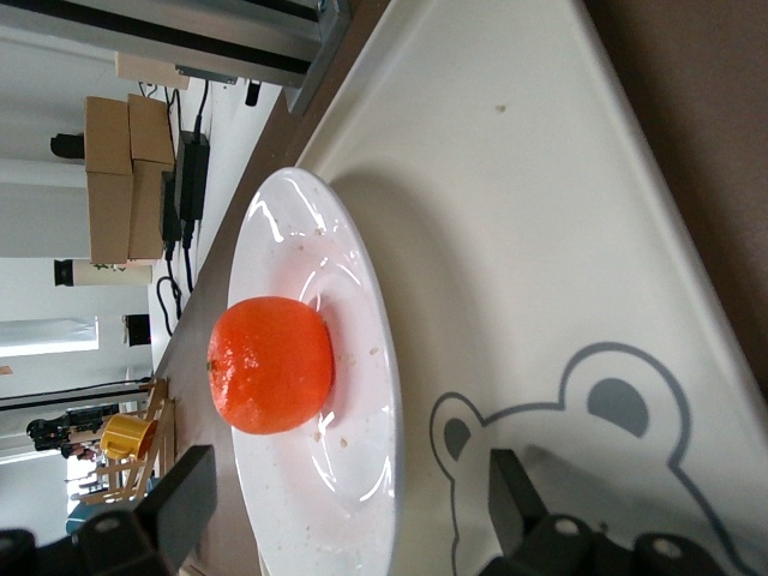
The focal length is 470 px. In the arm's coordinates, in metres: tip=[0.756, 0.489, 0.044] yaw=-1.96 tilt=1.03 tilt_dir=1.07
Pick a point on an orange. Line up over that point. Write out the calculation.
Orange: pixel (270, 354)
Spot straight below the gripper: (439, 439)
Gap right in the picture ≈ -0.080 m
Gap up in the picture ≈ 0.028 m
Picture right, in the arm's axes = (cos(yaw), sin(yaw)) = (cos(-1.96), sin(-1.96)) = (-0.379, -0.925)
Picture up, in the arm's axes = (-sin(yaw), cos(yaw)) = (0.925, -0.379)
Move = gap right * picture right + gap up * picture up = -0.080 * (-0.379, -0.925) + 0.028 * (0.925, -0.379) = (0.056, 0.063) m
Target = tip + move = (0.756, 0.489) + (0.056, 0.063) = (0.812, 0.552) m
Length of the move = sqrt(0.056^2 + 0.063^2) = 0.084 m
Already lined up (within 0.02 m)? 0.084 >= 0.02, so no
